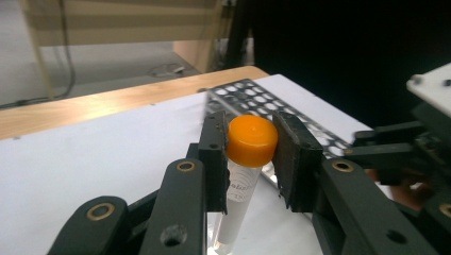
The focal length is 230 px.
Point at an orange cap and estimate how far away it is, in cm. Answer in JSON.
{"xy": [252, 131], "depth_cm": 10.0}
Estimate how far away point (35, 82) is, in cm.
154.9
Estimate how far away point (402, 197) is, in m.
0.202
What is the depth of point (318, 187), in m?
0.078
